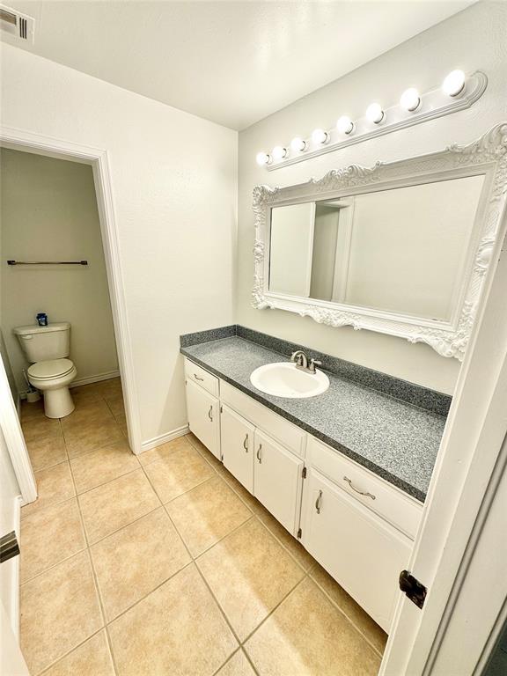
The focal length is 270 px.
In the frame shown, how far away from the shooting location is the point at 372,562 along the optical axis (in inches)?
39.8

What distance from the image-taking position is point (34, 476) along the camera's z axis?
1805 mm

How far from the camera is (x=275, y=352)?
1.91 metres

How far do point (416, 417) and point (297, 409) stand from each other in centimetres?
52

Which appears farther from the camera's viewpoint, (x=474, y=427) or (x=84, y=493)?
(x=84, y=493)

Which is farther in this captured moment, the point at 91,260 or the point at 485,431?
the point at 91,260

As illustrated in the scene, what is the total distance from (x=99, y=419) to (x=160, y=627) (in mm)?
1726

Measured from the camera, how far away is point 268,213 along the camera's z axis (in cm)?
182

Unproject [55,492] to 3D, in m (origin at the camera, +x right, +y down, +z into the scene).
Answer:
(-1.25, 0.98, 1.71)

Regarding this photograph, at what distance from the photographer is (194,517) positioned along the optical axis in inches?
62.2

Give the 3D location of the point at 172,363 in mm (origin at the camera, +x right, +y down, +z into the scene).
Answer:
(-609, 188, 2025)

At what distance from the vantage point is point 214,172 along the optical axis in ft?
6.13

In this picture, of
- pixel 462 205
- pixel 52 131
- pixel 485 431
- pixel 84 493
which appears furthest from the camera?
pixel 84 493

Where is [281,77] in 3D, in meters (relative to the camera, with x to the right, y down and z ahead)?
(0.14, -1.28, 1.33)

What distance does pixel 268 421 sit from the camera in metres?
1.35

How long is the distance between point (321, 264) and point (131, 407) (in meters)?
1.59

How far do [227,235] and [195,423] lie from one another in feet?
4.74

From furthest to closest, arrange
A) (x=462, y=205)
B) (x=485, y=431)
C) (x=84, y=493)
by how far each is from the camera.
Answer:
(x=84, y=493) > (x=462, y=205) > (x=485, y=431)

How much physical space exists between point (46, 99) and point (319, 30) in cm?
127

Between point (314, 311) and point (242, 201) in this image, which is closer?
point (314, 311)

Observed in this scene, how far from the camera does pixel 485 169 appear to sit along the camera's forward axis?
969mm

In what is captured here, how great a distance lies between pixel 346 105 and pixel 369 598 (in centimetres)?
215

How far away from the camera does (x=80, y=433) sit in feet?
7.38
